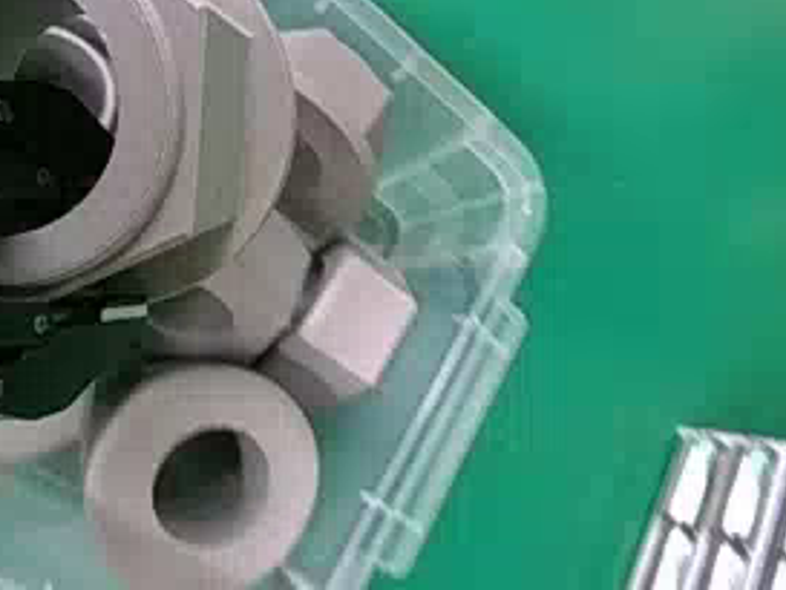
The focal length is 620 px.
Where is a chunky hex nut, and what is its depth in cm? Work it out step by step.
Location: (329, 361)
Opposite edges: (307, 314), (390, 360)
Apparent size = sqrt((390 - 307)^2 + (360 - 314)^2) = 95 px
Real size ≈ 5.0 cm
Distance = focal length * real size / apparent size = 620 * 5.0 / 95 = 32.6 cm
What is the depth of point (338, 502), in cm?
28.3
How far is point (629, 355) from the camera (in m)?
0.526
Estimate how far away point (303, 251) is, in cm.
30.8
